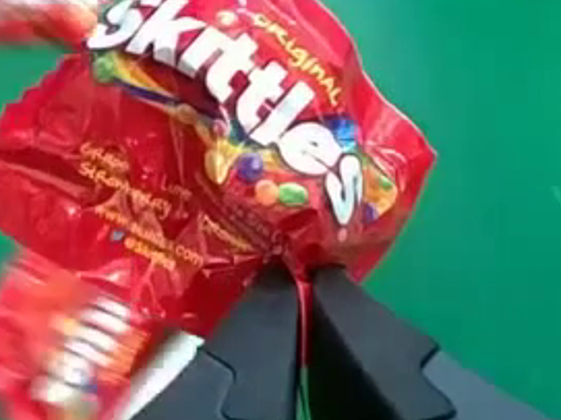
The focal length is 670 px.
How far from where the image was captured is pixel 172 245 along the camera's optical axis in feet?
0.37

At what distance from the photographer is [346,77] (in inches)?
4.60

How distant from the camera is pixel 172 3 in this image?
109mm

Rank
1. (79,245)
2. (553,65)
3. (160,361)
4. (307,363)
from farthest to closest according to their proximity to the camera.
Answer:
(553,65), (160,361), (79,245), (307,363)

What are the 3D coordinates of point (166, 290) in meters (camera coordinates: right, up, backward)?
(-0.020, -0.014, -0.115)

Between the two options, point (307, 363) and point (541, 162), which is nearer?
point (307, 363)

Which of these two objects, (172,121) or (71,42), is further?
(71,42)

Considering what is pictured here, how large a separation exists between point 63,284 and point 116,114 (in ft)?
0.46

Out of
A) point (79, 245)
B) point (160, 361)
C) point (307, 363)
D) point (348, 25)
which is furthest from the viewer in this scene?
point (348, 25)

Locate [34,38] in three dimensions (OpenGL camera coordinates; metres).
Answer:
(-0.112, 0.078, -0.296)

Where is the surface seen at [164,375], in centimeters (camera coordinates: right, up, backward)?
(-3.7, -5.3, -21.6)

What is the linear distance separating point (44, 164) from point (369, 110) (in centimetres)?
5.7

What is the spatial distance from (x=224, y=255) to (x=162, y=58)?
0.03 metres

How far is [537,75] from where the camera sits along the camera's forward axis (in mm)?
244

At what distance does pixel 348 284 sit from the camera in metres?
0.10

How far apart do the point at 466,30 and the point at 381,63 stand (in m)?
0.03

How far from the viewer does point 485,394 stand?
67 millimetres

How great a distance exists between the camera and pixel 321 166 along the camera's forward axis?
0.11m

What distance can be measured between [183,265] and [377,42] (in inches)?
6.87

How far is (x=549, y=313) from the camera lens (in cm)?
21.1

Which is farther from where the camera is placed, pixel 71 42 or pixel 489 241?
pixel 71 42

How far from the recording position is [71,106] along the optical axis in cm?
10.9

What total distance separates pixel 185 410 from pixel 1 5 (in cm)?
29.2
